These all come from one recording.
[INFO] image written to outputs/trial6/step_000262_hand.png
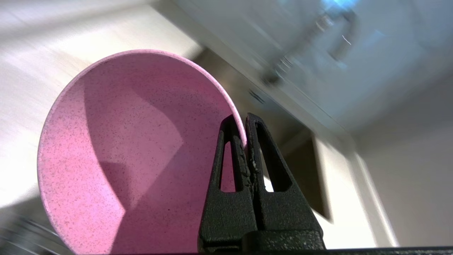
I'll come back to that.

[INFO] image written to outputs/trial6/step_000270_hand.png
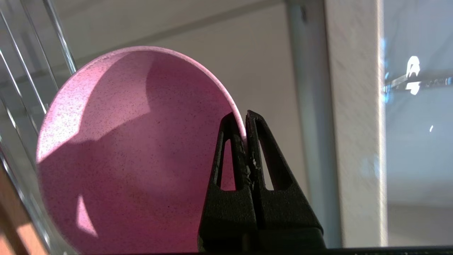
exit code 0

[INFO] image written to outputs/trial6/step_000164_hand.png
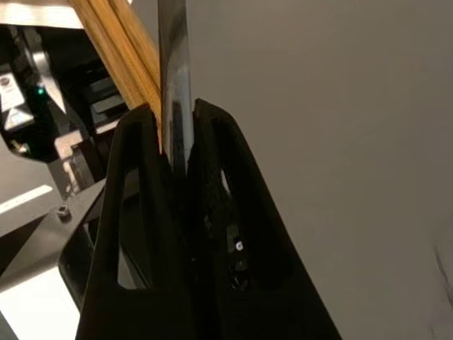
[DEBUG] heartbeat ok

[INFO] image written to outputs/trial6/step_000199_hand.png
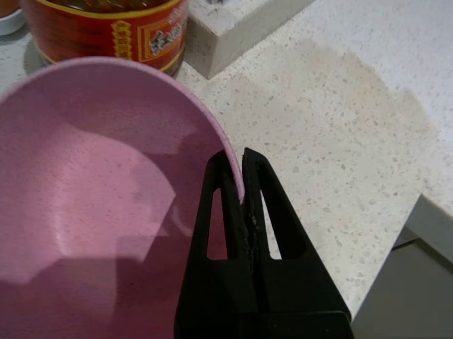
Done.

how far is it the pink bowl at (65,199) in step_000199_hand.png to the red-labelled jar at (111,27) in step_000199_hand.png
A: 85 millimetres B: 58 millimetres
A
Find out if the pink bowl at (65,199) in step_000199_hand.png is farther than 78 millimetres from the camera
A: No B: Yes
B
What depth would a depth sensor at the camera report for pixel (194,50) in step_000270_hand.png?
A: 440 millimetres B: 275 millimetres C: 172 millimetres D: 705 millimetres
B
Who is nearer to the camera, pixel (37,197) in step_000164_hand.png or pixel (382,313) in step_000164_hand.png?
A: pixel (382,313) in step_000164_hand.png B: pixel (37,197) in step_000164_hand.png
A
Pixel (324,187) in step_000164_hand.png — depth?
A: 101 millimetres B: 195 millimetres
B
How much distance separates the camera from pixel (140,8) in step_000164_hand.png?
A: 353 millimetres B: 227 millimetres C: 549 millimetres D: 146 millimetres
B
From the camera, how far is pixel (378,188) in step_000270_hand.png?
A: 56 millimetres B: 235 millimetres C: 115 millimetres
B
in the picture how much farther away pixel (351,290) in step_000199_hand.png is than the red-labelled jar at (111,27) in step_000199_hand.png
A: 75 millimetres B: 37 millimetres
B
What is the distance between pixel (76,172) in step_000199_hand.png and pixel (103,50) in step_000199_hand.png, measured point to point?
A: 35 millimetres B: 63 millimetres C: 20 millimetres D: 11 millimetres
B
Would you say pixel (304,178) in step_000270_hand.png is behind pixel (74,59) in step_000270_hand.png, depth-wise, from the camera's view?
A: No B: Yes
A
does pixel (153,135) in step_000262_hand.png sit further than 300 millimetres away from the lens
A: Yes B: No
B
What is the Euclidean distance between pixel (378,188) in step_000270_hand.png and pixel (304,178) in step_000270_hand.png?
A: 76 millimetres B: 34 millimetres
A
